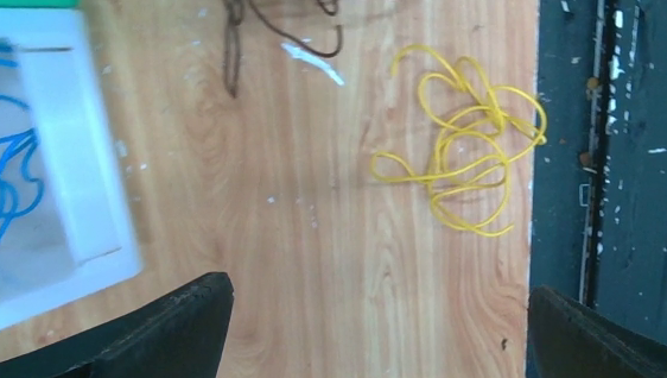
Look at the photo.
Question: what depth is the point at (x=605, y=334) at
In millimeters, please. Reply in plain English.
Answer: Along the camera's viewing axis, the point at (x=605, y=334) is 96 millimeters out.

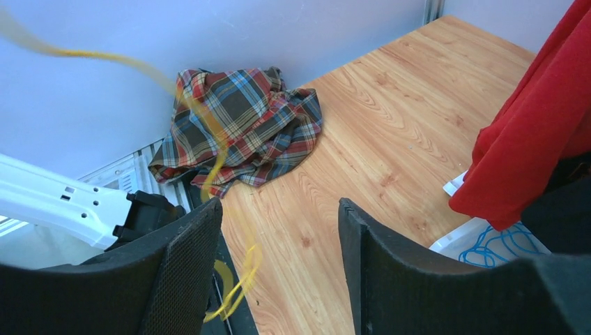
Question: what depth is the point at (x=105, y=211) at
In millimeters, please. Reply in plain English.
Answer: Along the camera's viewing axis, the point at (x=105, y=211) is 349 millimeters out.

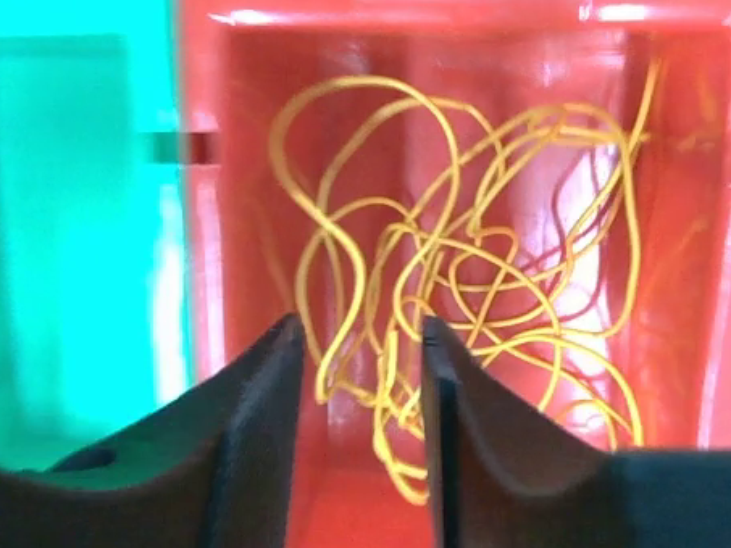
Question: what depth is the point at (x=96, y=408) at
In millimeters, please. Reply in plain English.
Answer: Along the camera's viewing axis, the point at (x=96, y=408) is 265 millimeters out.

